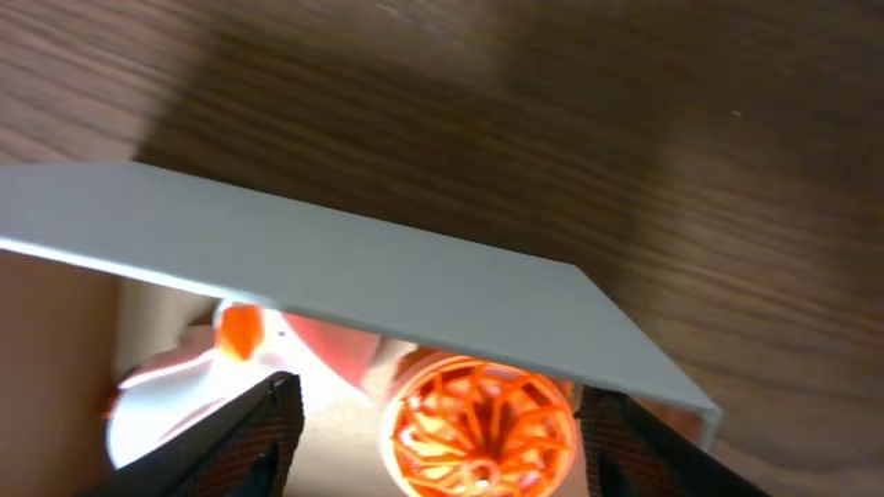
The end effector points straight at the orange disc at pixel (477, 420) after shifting 0.010 metres to the right and 0.015 metres down.
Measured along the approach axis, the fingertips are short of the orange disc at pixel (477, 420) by 0.012 metres.
